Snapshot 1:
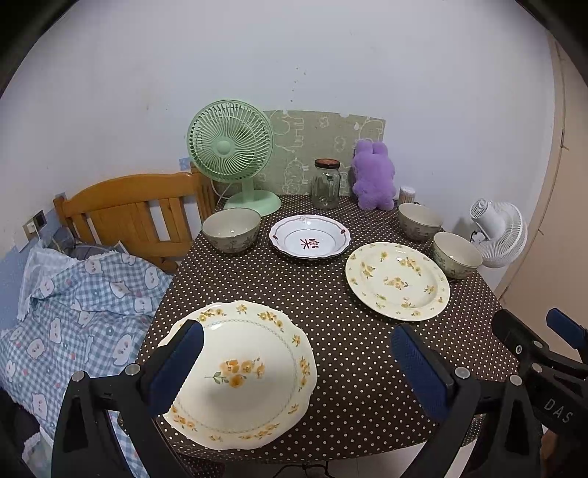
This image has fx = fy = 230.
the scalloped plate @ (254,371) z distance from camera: 0.251 meters.
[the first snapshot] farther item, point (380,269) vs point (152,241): Point (152,241).
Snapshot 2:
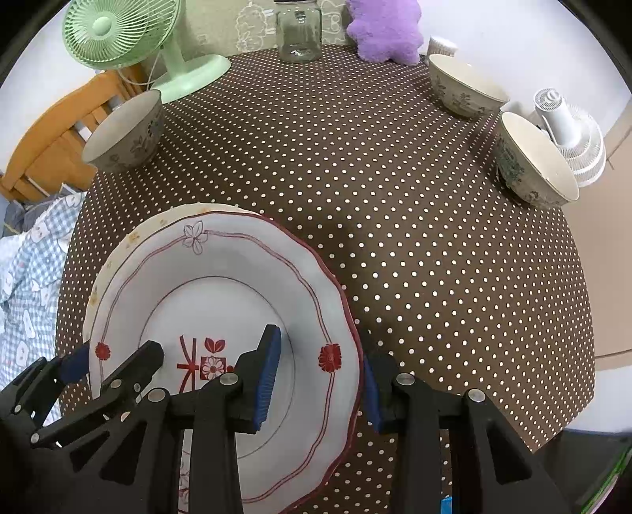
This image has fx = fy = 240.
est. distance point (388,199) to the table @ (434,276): 0.077 meters.
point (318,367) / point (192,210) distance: 0.114 meters.
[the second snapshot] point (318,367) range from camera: 0.097 meters.
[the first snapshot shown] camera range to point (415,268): 0.397 meters.
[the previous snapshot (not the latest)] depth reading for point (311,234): 0.510 meters.
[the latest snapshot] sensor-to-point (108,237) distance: 0.193 meters.
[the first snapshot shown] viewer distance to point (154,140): 0.565 meters.
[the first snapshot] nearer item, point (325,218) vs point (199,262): Point (199,262).
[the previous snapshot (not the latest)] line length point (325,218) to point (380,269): 0.185 meters.
